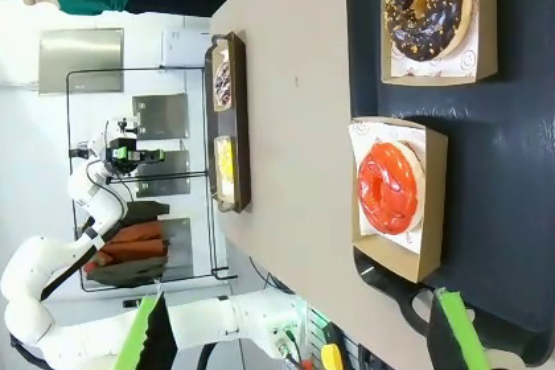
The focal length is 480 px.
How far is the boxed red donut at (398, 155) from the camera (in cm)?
47.7
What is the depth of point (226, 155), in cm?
103.0
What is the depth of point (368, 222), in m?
0.51
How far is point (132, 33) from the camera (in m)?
4.34
